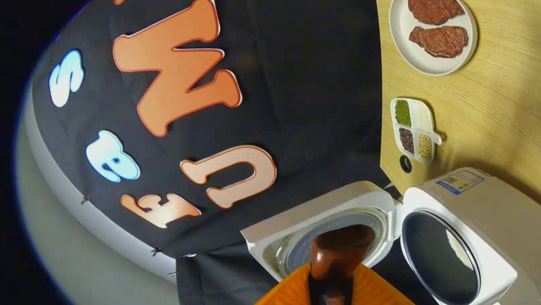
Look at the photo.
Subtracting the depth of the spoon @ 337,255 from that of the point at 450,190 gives 117 mm.
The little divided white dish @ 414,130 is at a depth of 438 mm.
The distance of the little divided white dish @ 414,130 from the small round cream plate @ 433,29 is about 298 mm.
